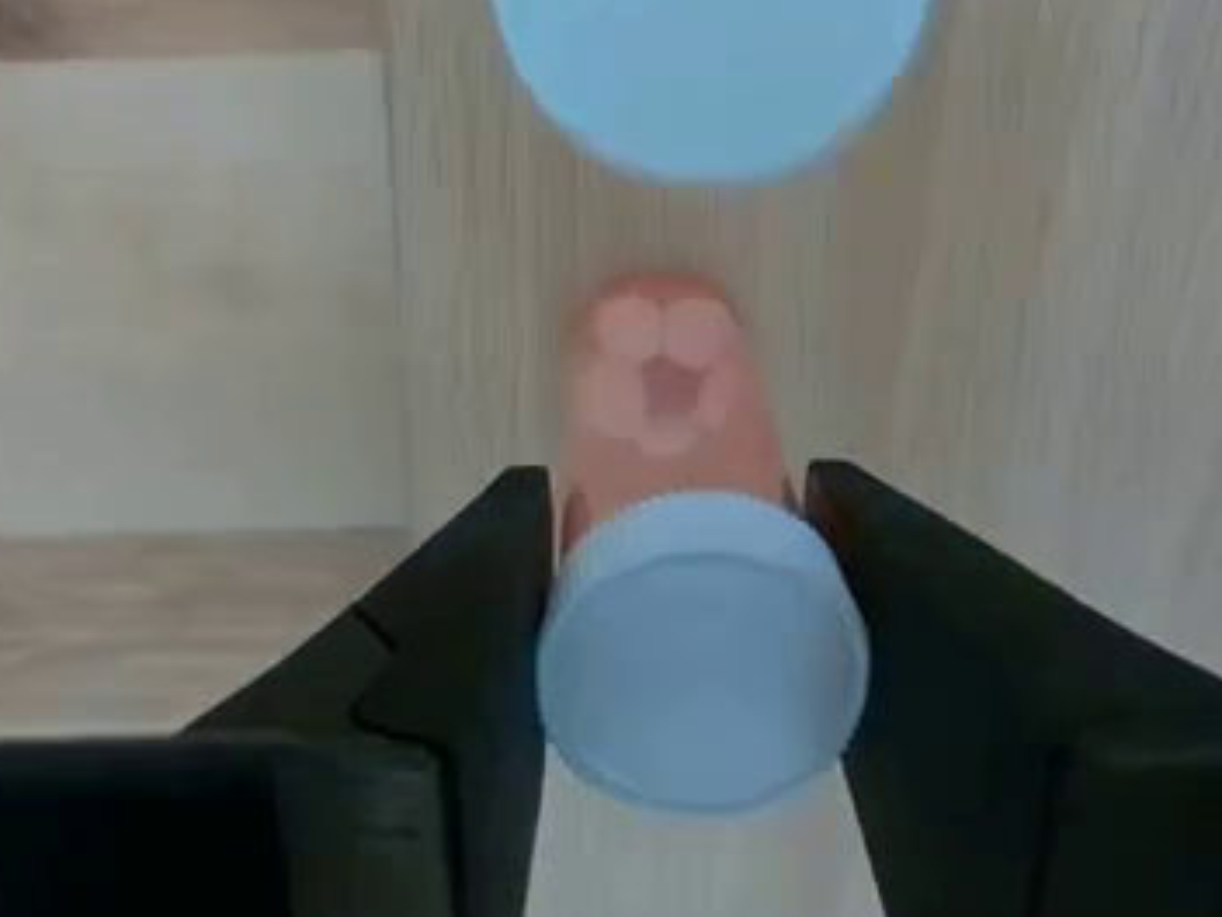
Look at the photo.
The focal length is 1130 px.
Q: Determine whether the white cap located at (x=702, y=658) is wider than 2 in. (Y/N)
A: N
